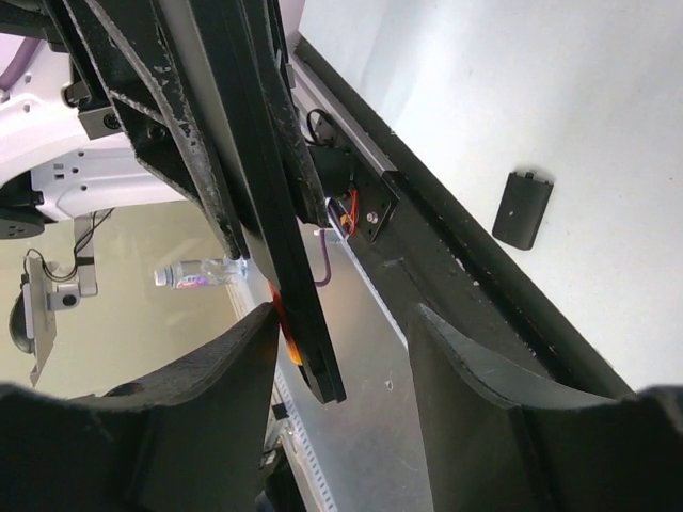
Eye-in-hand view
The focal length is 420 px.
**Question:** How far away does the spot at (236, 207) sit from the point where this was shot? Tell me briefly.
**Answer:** Roughly 102 millimetres from the viewpoint.

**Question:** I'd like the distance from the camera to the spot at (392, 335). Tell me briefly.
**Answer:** 494 millimetres or so.

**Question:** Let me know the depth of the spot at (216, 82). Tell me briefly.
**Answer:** 79 millimetres or so.

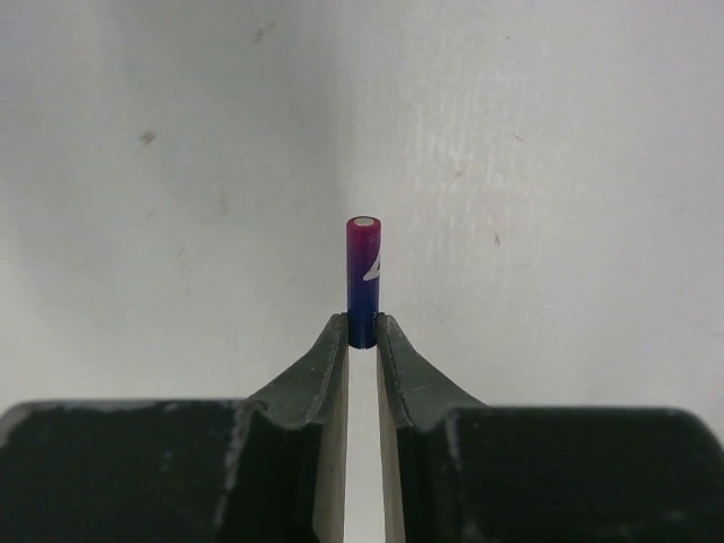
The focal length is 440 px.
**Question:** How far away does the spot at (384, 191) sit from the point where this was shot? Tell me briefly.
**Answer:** Roughly 176 millimetres from the viewpoint.

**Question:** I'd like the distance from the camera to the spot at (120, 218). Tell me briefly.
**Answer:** 179 millimetres or so.

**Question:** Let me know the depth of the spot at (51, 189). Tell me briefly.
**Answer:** 173 millimetres or so.

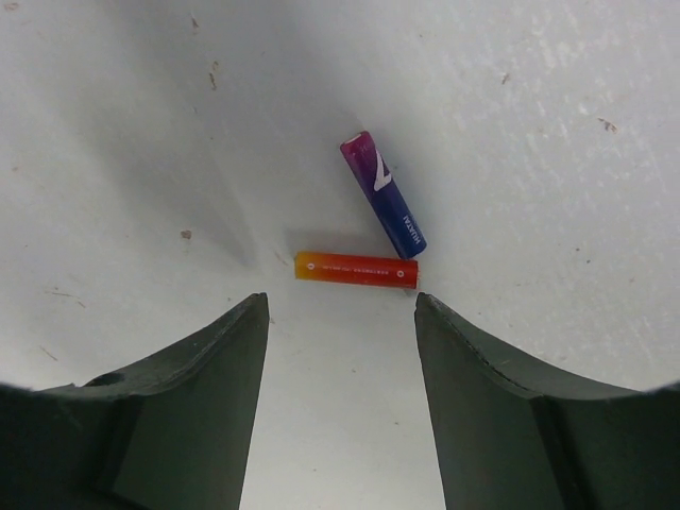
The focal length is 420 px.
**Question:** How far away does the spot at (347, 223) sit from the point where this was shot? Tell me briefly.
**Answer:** Roughly 146 millimetres from the viewpoint.

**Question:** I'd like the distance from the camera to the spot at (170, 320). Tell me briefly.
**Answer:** 176 millimetres or so.

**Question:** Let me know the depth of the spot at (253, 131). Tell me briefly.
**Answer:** 135 millimetres or so.

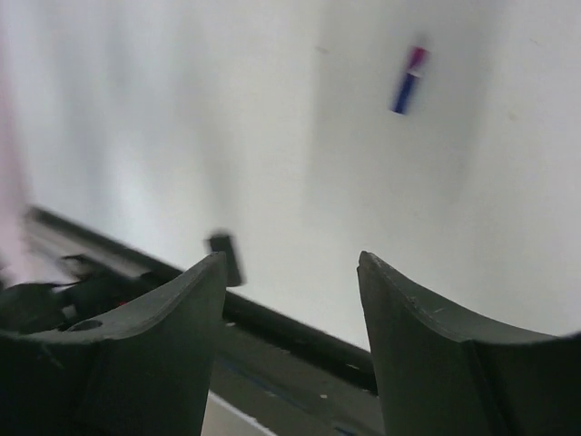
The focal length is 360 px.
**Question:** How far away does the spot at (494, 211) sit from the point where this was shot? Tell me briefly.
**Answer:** Roughly 234 millimetres from the viewpoint.

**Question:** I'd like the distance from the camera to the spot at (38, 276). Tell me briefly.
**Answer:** 719 millimetres or so.

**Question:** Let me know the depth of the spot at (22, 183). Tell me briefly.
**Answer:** 656 millimetres or so.

